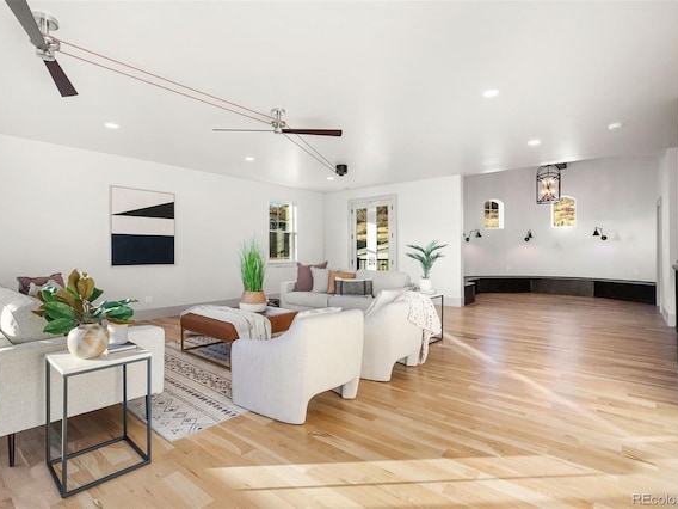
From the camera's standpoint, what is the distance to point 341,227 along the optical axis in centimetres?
937

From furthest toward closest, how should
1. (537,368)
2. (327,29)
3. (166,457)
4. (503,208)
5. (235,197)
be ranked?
1. (503,208)
2. (235,197)
3. (537,368)
4. (327,29)
5. (166,457)

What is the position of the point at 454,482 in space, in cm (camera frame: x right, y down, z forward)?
(59, 118, 194)

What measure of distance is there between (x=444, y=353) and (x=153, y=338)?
3143mm

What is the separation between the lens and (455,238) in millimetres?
7685

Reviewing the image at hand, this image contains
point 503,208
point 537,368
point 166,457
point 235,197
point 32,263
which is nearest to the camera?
point 166,457

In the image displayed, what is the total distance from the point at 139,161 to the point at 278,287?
384cm

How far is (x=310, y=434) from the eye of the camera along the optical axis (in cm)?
241

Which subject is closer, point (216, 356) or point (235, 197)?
point (216, 356)

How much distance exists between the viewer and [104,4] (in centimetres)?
221

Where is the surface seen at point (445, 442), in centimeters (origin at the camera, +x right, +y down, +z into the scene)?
(66, 117, 233)

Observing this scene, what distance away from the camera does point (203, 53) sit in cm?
278

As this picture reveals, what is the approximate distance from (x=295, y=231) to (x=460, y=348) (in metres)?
5.32

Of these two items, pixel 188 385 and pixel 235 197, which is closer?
pixel 188 385

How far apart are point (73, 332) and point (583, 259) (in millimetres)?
11055

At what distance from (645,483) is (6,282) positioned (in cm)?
653

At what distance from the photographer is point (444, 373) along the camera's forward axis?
11.9ft

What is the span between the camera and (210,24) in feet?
7.97

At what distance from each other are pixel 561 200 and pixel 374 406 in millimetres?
9768

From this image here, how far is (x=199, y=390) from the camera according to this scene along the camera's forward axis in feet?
10.2

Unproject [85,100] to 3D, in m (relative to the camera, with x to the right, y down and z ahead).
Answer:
(-2.54, -1.53, 3.62)

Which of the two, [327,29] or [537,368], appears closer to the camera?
[327,29]

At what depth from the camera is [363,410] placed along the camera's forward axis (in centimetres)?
277
